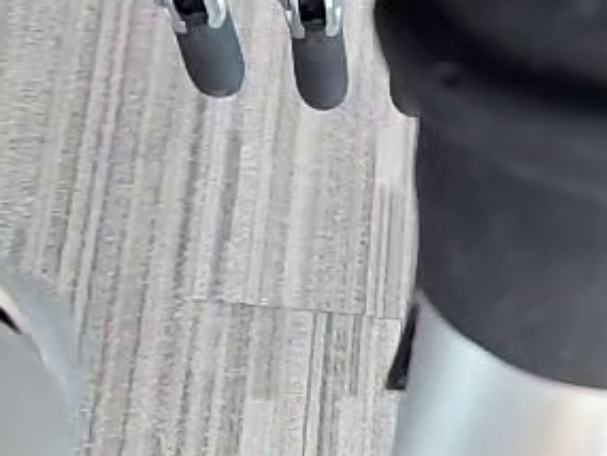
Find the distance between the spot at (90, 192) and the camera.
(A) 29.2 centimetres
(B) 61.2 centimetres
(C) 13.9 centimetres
B

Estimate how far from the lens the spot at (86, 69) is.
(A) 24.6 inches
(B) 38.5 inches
A

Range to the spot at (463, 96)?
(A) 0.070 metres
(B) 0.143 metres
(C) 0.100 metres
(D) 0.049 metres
D

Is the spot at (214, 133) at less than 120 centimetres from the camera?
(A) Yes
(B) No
A

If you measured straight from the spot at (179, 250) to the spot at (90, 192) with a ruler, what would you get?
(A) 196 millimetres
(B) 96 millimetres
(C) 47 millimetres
B

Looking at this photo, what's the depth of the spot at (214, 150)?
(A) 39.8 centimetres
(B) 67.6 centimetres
B

